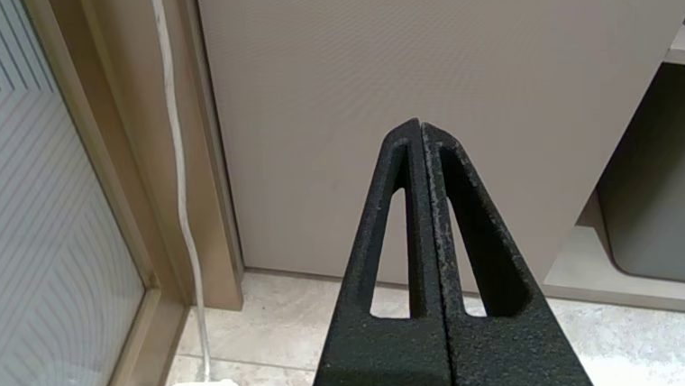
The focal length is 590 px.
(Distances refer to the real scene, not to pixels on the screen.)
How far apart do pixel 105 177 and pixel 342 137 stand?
24.2 centimetres

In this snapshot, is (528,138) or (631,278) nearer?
(528,138)

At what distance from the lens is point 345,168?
0.68 metres

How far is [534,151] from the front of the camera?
2.005 feet

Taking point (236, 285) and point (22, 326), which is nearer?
point (22, 326)

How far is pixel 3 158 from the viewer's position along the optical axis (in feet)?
1.39

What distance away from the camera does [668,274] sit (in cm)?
82.2

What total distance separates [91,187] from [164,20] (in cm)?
20.4

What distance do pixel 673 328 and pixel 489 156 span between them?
0.45 m

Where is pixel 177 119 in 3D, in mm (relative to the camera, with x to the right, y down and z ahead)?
(-146, -65, 519)

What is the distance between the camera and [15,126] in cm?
43.4

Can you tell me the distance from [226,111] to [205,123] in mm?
39

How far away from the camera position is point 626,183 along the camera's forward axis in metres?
0.81

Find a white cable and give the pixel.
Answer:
[171,108]

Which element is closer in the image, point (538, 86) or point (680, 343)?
point (538, 86)

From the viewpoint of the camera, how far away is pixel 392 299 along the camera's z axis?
2.863 feet

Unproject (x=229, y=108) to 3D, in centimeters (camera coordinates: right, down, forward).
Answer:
(-12.1, -8.9, 62.4)

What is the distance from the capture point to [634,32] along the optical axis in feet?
1.58
